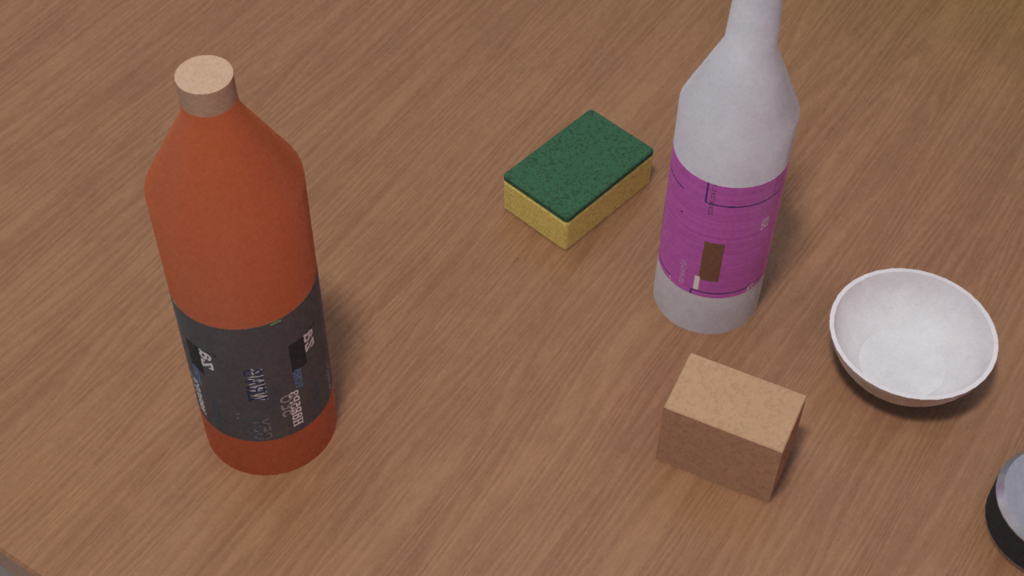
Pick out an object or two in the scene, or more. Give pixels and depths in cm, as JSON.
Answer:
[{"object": "box", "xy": [729, 427], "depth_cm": 92.6}, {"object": "bottle", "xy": [242, 276], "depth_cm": 81.7}]

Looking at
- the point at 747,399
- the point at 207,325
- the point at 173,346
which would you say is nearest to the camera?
the point at 207,325

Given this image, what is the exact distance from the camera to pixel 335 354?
103.5 centimetres

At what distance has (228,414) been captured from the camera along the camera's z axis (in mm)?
921

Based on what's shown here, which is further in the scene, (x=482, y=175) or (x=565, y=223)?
(x=482, y=175)

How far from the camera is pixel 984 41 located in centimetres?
125.7

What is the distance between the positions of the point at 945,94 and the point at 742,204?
1.162 feet

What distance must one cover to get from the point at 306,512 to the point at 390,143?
33.9cm

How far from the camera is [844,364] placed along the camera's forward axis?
99.1cm

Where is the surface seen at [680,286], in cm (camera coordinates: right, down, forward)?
(11.7, -0.1, 102.4)

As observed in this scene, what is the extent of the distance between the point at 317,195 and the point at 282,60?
0.159 metres

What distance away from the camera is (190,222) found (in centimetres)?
79.0

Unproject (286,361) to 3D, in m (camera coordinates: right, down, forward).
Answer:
(-0.136, 0.044, 0.888)

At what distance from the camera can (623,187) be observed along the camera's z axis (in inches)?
43.82

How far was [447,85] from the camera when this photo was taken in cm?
121.3

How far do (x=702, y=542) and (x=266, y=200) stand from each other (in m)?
0.360

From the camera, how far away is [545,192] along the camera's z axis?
1.087 m

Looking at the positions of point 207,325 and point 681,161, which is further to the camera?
point 681,161
